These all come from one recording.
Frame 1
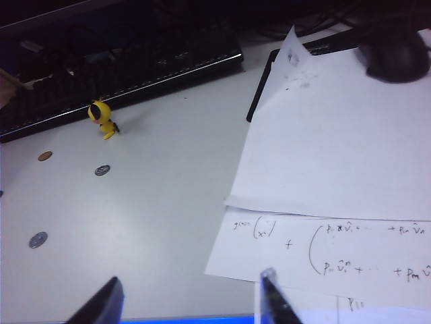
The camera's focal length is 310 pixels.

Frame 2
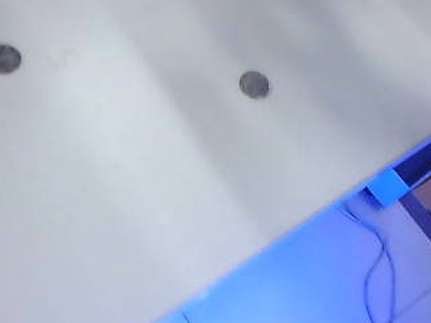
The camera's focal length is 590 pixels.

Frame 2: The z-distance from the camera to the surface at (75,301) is 11 in.
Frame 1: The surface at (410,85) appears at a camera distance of 13 in.
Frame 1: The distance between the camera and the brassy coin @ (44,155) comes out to 17 in.
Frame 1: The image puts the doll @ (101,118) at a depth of 16 in.
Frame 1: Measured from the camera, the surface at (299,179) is 11 in away.
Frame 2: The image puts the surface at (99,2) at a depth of 14 in.
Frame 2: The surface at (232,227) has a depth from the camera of 12 in.
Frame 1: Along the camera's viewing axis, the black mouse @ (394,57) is 14 in out.
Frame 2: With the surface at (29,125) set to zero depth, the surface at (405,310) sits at 30 in.
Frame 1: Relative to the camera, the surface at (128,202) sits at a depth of 13 in.
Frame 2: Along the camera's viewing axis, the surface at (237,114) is 13 in out.
